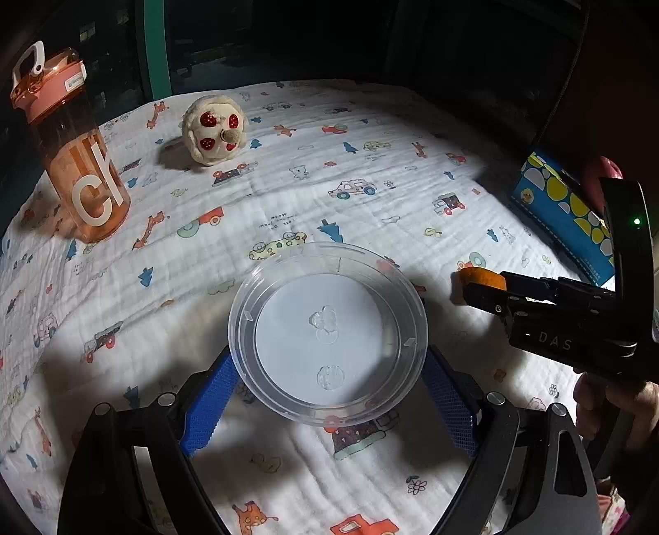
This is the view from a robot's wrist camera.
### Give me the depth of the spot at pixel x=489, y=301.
153 mm

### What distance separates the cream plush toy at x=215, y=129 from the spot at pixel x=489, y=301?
303 mm

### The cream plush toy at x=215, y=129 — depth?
220 mm

